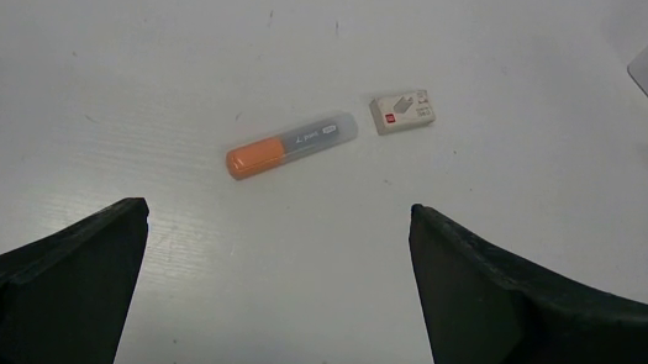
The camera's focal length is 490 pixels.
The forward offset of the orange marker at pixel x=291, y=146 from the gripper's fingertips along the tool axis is 18cm.
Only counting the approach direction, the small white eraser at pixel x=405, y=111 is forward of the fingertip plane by 23cm.
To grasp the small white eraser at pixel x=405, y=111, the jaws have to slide right.
